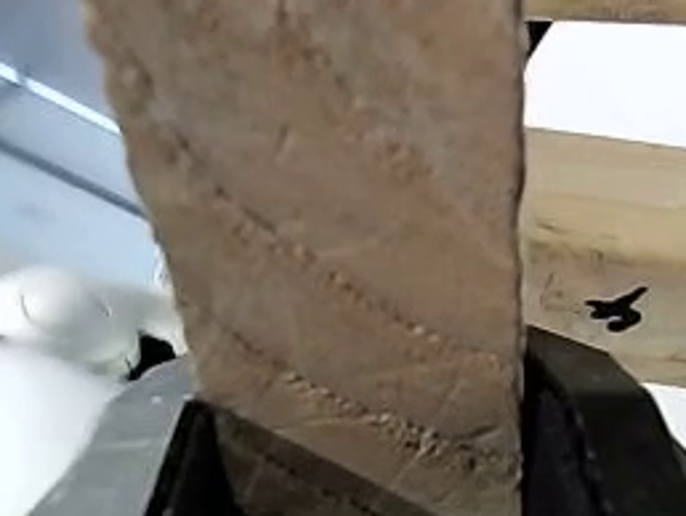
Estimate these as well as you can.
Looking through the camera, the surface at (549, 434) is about 3 inches away.
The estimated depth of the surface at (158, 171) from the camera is 3 inches.
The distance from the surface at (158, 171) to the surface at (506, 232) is 1 inch.
